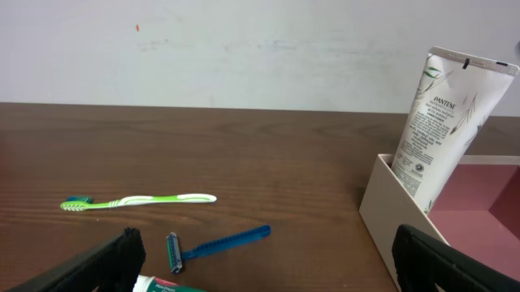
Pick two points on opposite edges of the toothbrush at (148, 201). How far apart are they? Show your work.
Physical size ≈ 19.2 cm
Edge pixels: (61, 203), (215, 200)
Size in pixels = √((215 − 61)² + (203 − 200)²) = 154 px
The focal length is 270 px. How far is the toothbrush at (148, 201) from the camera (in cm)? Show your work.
Distance = focal length × physical size / size in pixels = 270 × 19.2 / 154 = 33.7 cm
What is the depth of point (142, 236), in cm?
8.4
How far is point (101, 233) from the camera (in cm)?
29.7
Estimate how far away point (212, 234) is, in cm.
30.7
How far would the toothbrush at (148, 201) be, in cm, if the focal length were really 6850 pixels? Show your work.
Distance = focal length × physical size / size in pixels = 6850 × 19.2 / 154 = 854.0 cm
